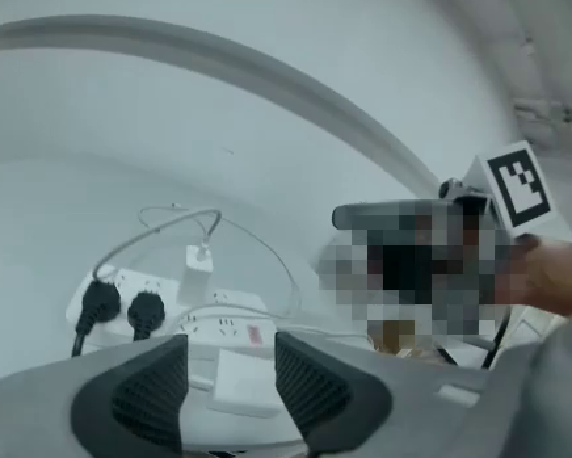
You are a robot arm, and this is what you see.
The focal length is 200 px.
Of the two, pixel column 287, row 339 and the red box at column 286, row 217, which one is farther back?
I can't spot any red box.
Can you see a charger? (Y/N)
Y
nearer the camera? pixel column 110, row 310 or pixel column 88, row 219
Pixel column 110, row 310 is closer.
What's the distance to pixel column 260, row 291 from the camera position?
Roughly 351 mm.
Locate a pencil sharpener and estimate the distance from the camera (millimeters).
I don't see any pencil sharpener in this image.
